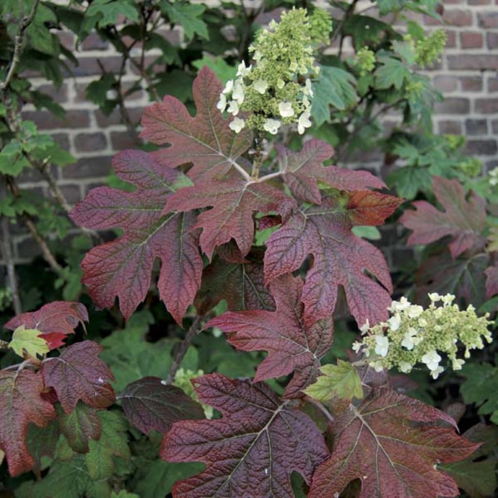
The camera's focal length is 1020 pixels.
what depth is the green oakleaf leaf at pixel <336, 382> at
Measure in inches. 52.8 in, roughly.
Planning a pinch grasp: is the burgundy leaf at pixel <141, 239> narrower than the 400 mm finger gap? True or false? True
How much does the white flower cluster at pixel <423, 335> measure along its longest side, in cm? 18.0 cm or so.
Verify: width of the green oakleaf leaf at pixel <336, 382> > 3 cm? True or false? True
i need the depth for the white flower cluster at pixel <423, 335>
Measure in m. Approximately 1.320 m.
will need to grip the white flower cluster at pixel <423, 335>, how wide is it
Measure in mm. 97 mm
